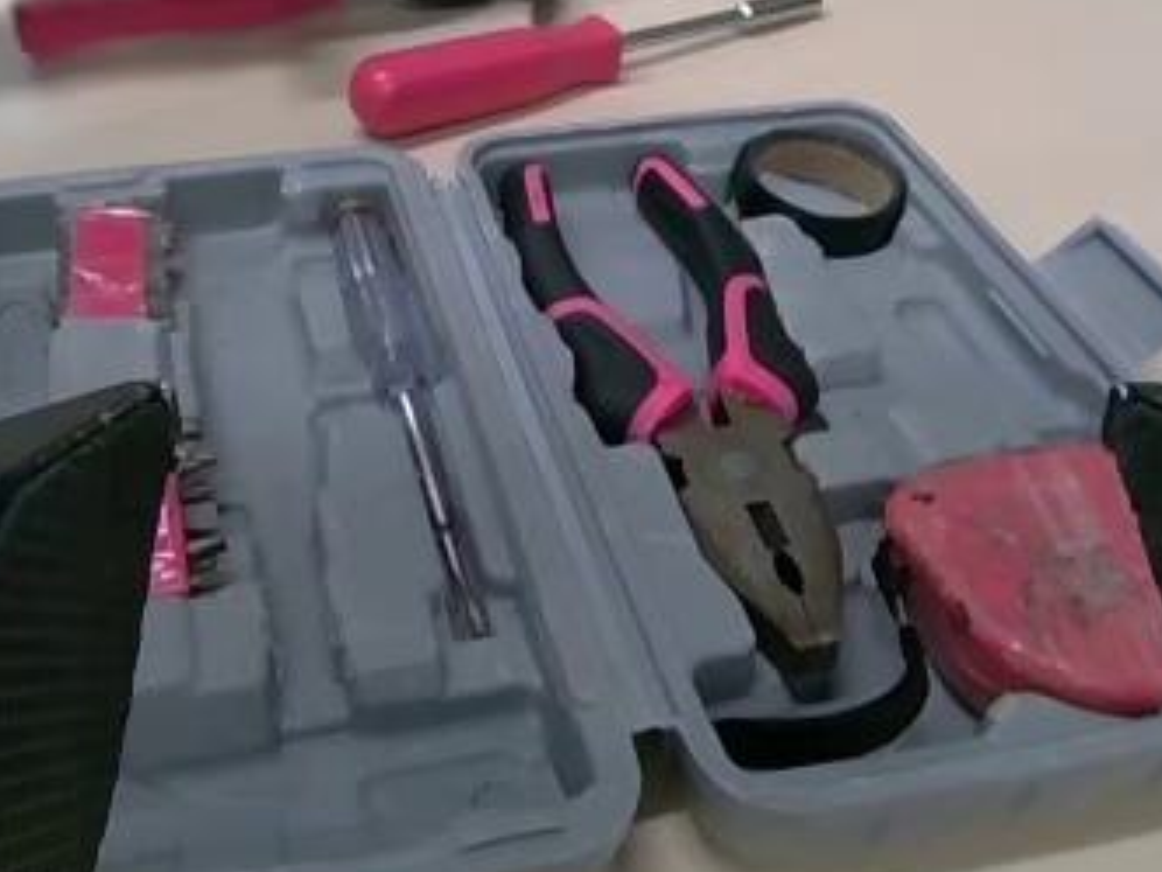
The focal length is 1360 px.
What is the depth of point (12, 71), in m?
0.406
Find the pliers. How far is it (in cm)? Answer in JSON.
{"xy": [754, 506], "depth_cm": 25.5}
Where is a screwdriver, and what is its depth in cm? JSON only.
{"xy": [467, 78], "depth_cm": 38.7}
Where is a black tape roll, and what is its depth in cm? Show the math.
Pixel: (792, 155)
Edges: (742, 152), (898, 224)
Span in pixels = √((898 - 742)² + (224 - 152)²) = 172 px
Actual span ≈ 4.4 cm
Depth = focal length × actual span / span in pixels = 1360 × 4.4 / 172 = 34.8 cm
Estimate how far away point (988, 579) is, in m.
0.238
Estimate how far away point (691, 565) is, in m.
0.243
